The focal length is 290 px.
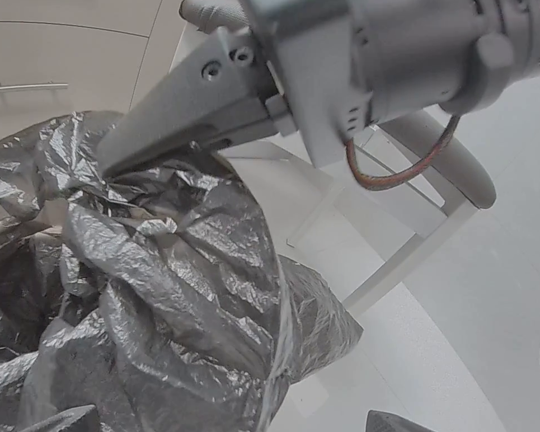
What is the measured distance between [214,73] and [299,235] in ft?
2.437

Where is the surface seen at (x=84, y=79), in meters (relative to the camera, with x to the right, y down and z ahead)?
(-0.344, -0.281, 0.476)

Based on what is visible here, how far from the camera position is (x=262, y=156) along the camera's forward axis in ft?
3.792

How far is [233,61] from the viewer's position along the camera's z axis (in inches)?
3.22

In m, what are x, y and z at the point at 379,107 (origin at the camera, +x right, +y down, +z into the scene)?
(0.034, -0.034, 0.089)

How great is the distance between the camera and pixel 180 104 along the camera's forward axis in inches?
3.49

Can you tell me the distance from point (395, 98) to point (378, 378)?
735 millimetres

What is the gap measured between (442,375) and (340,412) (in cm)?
48.0

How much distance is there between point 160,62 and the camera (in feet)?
1.878

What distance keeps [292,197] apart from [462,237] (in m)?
0.590

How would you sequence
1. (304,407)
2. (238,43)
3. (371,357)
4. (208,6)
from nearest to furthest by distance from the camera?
(238,43) → (208,6) → (304,407) → (371,357)

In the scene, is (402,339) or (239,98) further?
(402,339)

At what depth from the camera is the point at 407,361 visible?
2.359 feet

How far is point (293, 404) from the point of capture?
0.463m

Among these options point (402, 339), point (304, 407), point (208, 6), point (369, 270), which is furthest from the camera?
point (369, 270)

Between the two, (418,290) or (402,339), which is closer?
(402,339)

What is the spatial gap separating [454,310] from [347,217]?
524 mm

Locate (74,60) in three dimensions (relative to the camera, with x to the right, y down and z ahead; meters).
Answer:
(-0.341, -0.304, 0.439)

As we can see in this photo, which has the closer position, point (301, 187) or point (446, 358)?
point (446, 358)

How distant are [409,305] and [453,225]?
2.406 ft

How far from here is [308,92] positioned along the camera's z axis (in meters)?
0.077

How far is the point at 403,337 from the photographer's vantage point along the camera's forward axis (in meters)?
0.791

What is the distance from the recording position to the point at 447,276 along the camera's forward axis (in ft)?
2.978
